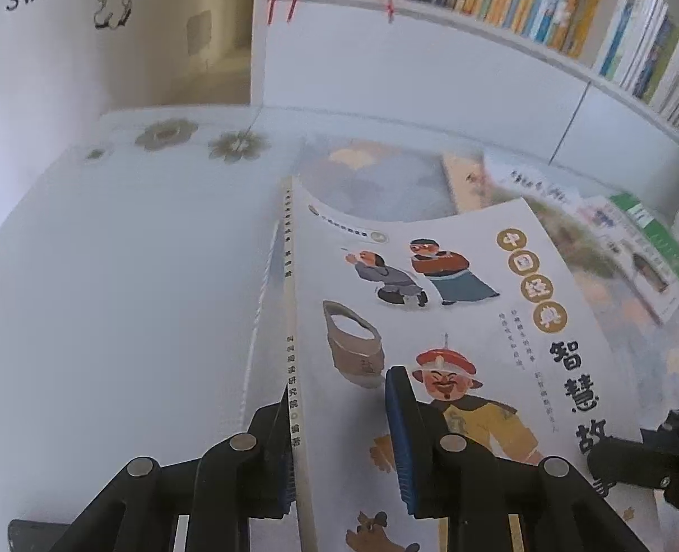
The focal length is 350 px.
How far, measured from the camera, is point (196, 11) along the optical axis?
6.156 ft

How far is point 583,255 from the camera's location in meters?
0.31

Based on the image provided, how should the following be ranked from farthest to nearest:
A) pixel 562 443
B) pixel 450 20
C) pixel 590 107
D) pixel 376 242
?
pixel 590 107 > pixel 450 20 > pixel 376 242 > pixel 562 443

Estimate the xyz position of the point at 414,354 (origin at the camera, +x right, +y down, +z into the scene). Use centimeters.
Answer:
(3.4, 3.5, 14.9)

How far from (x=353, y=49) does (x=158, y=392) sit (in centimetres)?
44.6

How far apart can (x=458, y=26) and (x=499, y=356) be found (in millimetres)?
426

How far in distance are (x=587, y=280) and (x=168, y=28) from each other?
8.333 ft

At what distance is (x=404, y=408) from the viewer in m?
0.09

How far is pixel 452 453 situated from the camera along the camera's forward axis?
71mm

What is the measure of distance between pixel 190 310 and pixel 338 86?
370 millimetres

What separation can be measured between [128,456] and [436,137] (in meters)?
0.51

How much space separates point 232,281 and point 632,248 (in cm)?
51.2

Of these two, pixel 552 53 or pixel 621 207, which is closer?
pixel 552 53

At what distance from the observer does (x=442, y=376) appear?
14.4 cm

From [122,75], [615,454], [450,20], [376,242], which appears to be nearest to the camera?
[615,454]

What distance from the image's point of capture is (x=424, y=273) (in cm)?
18.8

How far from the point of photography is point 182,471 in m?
0.07

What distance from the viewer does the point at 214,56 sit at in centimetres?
247.4

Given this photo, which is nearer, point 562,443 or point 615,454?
point 615,454

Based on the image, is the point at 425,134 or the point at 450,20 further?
the point at 425,134

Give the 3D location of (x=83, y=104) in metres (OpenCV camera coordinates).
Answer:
(-1.188, -0.806, 1.115)

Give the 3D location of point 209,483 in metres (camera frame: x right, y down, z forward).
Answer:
(-0.028, 0.045, 0.061)

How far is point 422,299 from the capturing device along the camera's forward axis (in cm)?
17.5
